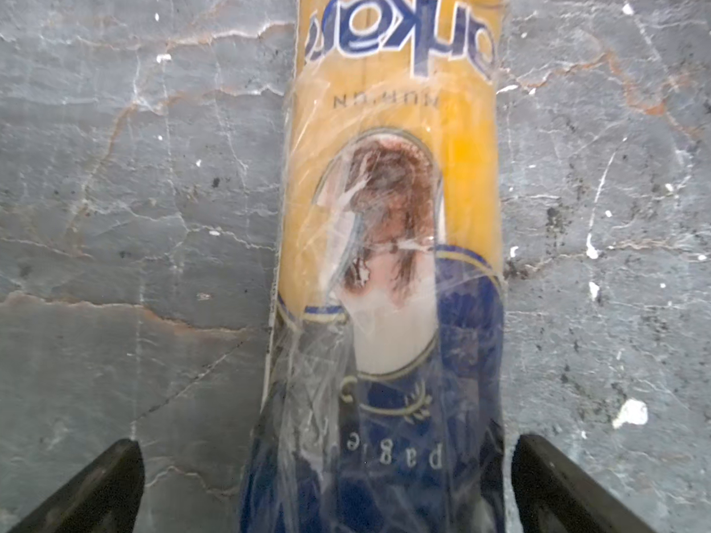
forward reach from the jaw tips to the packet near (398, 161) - 3 cm
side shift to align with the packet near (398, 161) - right: 2 cm
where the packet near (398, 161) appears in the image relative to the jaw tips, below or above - above
